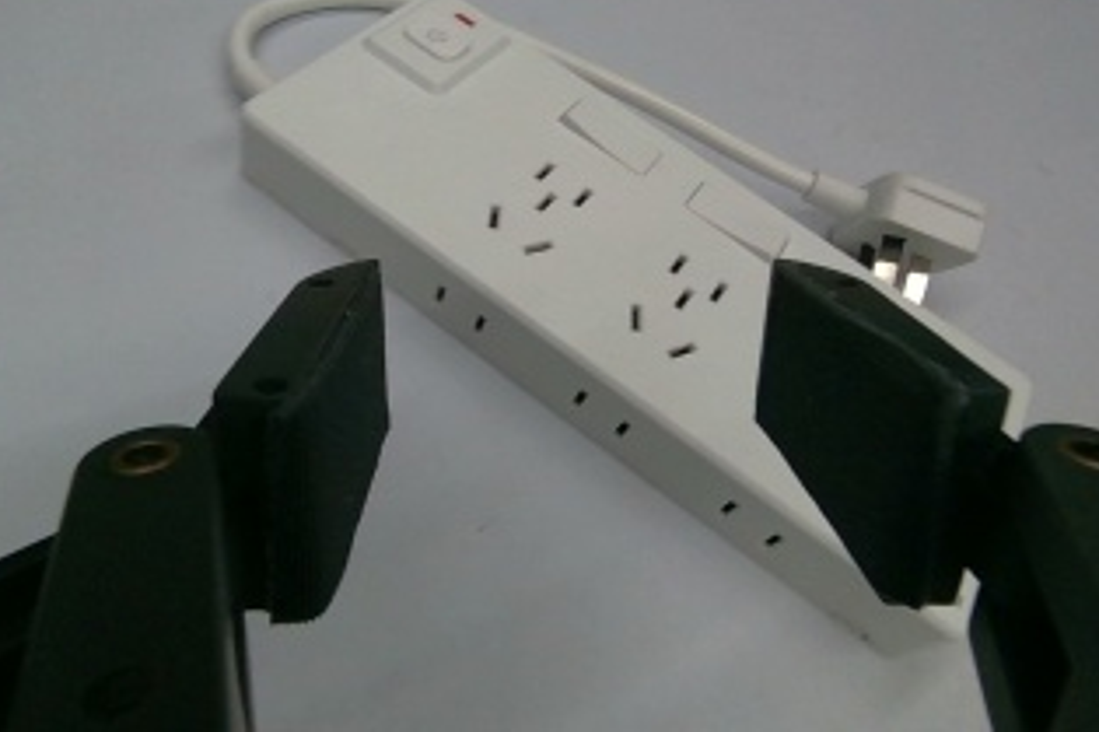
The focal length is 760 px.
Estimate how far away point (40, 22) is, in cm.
22.4
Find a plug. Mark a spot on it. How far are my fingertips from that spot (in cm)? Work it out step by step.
Where the fingertips would meet: at (594, 355), depth: about 11.2 cm
Plug: at (908, 229), depth: about 22.3 cm
Forward = object depth - fingertip depth = 22.3 - 11.2 = 11.1 cm
Right of the fingertips: about 10.4 cm
Down from the fingertips: about -3.1 cm
Distance = sqrt(forward^2 + right^2 + down^2) = sqrt(11.1^2 + 10.4^2 + (-3.1)^2) = 15.5 cm
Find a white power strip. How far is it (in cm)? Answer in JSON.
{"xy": [579, 250], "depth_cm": 19.6}
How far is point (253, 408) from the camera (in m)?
0.07
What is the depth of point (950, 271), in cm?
25.6
